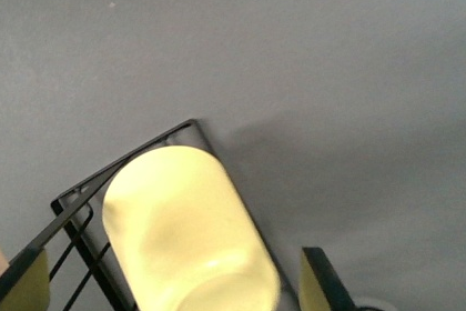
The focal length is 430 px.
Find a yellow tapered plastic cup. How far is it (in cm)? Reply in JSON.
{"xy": [185, 271], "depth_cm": 17.5}
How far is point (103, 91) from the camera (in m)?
0.324
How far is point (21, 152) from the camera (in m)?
0.337
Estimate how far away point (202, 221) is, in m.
0.187
